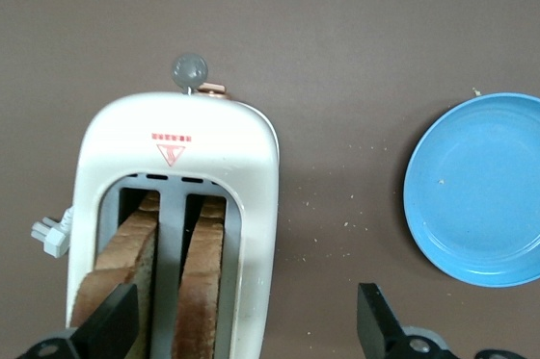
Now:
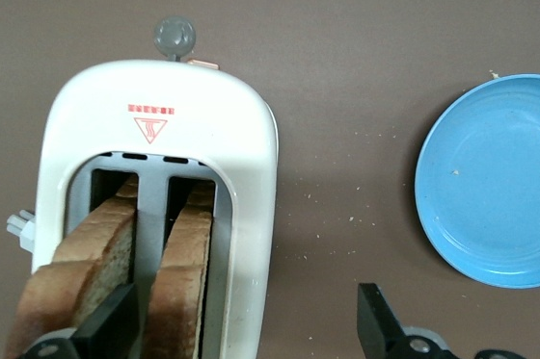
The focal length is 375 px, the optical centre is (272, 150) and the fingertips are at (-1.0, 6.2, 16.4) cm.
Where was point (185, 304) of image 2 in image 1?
[206, 303]
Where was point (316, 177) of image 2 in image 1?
[314, 186]
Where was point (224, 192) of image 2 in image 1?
[233, 208]
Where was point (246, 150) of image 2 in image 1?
[252, 171]
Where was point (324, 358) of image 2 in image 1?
[321, 351]
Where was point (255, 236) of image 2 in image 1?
[260, 245]
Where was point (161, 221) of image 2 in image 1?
[180, 232]
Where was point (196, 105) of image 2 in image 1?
[210, 133]
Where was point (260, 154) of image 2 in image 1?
[265, 173]
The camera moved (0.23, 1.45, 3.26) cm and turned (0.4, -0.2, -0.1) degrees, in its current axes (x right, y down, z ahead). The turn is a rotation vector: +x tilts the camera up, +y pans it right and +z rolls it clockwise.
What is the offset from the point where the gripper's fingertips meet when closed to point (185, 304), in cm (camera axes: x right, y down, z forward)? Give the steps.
Match in image 1: (206, 303)
Lens distortion: small
Without the rotation = (206, 303) rotated by (-0.4, 0.2, 0.1) degrees = (207, 306)
Shift in x = 207 - 185 = 22 px
Pixels from centre = 207 - 272 = -65 px
Depth = (focal length * move right - pixels from centre * move ahead) / shift = (375 * 0.23 - (-65) * 3.26) / 22 = (86.25 - (-211.9)) / 22 = 298.15 / 22 = 13.6 cm
Right of the camera = (x - centre x) * depth / focal length = (185 - 272) * 13.6 / 375 = -3.2 cm
Down from the camera = (y - centre y) * depth / focal length = (304 - 150) * 13.6 / 375 = 5.6 cm
From the fingertips = (right, down, depth) - fingertips = (-3.2, 5.6, 13.6) - (-1.0, 6.2, 16.4) = (-2.2, -0.6, -2.8) cm
If I closed now, would that point be between the fingertips? maybe
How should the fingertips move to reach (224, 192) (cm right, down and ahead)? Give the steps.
Match in image 1: (233, 208)
Lens distortion: small, but the parallax is too slight for a reliable depth
Depth by eye ~ 19.9 cm
Right of the camera = (x - centre x) * depth / focal length = (224 - 272) * 19.9 / 375 = -2.5 cm
Down from the camera = (y - centre y) * depth / focal length = (192 - 150) * 19.9 / 375 = 2.2 cm
From the fingertips = (right, down, depth) - fingertips = (-2.5, 2.2, 19.9) - (-1.0, 6.2, 16.4) = (-1.5, -4.0, 3.5) cm
If I closed now, would that point be between the fingertips? no
